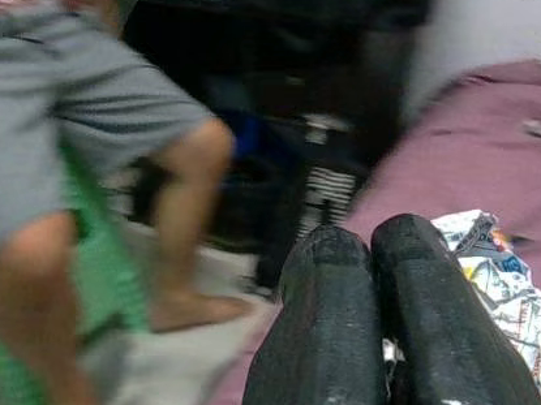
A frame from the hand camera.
Depth to point [47, 31], please. Tell me briefly.
905 mm.

Is point [496, 332] or is point [84, 100] the farther one from the camera? Tell me briefly.
I'd go with point [84, 100].

Looking from the camera, how much further away is point [71, 370] than point [413, 322]? Tell me briefly.
By about 814 mm.

depth of point [8, 163]
Tell me briefly.
Point [8, 163] sits about 732 mm away.

Tell me the distance from the camera to point [106, 61]. Tell me briefly.
938 mm, roughly.

